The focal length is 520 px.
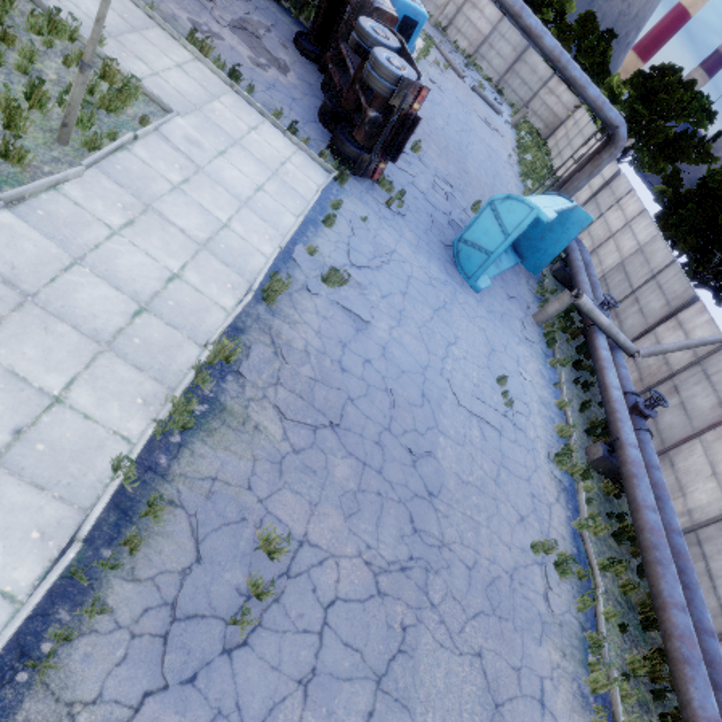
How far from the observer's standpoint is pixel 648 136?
3599cm

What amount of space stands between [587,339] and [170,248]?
1396 centimetres

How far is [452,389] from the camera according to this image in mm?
11421

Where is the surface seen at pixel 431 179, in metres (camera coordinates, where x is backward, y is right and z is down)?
(-19.32, 2.54, -6.48)

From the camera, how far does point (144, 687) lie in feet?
15.1

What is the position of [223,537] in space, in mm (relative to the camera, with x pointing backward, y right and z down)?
(-5959, -1633, 2105)

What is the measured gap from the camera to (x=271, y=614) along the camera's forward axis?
19.0 feet

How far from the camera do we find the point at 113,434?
5.96 m

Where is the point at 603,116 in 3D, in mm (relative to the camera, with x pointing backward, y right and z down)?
(-20199, 9128, -9082)

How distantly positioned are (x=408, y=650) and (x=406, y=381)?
5206mm

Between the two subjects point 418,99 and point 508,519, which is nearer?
point 508,519

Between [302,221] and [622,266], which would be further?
[622,266]

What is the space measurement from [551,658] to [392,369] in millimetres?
5886

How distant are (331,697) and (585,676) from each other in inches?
215

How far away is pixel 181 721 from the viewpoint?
4.62m

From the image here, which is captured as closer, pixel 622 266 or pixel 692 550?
pixel 692 550

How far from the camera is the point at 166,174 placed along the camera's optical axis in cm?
955

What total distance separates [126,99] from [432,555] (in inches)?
379

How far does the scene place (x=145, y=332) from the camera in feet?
23.4

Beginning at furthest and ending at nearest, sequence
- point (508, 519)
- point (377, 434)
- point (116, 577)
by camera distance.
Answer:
point (508, 519), point (377, 434), point (116, 577)

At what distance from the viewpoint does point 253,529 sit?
627cm

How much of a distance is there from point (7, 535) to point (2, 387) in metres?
1.62

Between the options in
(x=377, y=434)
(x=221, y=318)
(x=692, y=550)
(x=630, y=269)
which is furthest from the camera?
(x=630, y=269)
